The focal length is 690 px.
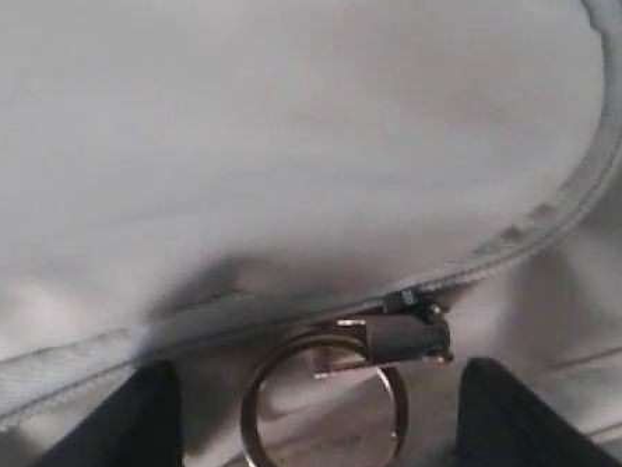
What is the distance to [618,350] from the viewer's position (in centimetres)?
12.1

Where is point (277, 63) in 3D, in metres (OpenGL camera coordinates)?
(-0.006, 0.029, -0.118)

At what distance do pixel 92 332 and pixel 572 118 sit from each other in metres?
0.09

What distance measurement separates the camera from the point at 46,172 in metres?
0.12

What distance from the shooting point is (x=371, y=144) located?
0.12 meters

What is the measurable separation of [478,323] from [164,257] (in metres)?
0.06

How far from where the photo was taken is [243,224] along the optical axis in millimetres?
115

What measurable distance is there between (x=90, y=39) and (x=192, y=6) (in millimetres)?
19

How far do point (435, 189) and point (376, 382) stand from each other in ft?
0.12

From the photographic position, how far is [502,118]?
11.5 cm

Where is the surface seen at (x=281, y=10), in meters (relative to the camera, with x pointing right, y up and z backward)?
(-0.005, 0.039, -0.120)

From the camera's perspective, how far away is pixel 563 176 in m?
0.12

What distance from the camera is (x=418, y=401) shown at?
0.12m

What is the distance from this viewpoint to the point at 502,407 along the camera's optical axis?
9.7cm

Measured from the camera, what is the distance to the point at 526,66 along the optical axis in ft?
0.38

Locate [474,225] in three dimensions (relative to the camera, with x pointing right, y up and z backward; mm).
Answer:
(27, 1, -116)

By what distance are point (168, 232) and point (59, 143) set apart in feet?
0.08

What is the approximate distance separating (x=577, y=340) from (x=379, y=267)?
0.04 metres
